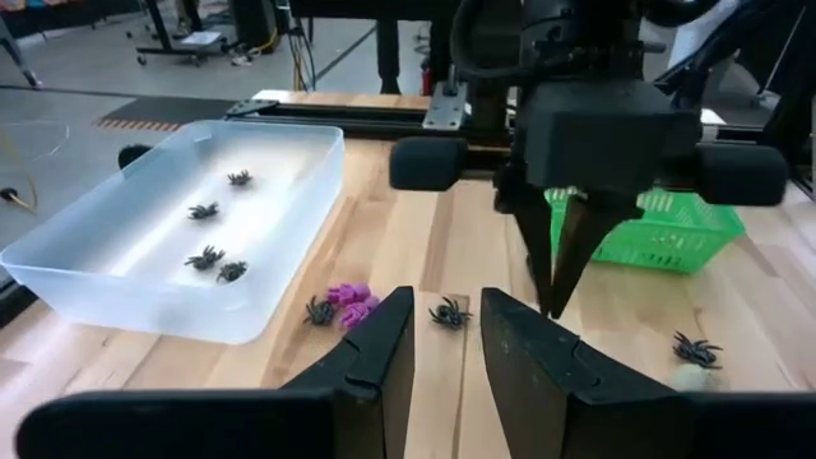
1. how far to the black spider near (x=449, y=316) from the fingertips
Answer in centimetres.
The fingertips are 21.5 centimetres from the black spider near (x=449, y=316).
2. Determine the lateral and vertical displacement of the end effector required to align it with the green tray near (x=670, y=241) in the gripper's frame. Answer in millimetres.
To line the gripper up with the green tray near (x=670, y=241) in its own frame, it should move 200 millimetres right and 65 millimetres down.
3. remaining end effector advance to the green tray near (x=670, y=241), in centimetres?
Around 21.6 centimetres forward.
